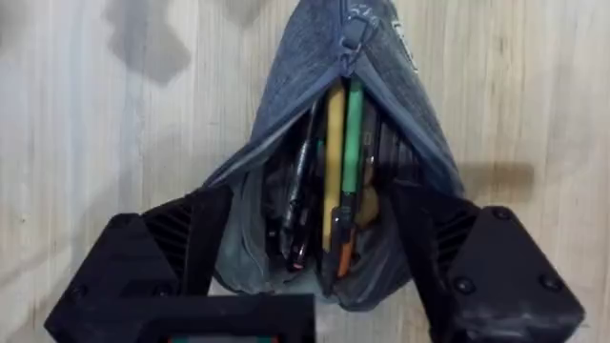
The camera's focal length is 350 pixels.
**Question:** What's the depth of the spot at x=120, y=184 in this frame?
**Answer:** 30.6 cm

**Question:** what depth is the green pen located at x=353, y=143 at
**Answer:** 22.1 cm

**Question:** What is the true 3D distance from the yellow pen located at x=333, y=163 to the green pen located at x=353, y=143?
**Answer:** 1.8 cm

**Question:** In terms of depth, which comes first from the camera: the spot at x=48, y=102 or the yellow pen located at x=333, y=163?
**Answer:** The yellow pen located at x=333, y=163

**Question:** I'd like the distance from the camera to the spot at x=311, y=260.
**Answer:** 25.3 cm

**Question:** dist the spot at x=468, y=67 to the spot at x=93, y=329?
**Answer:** 26.6 cm

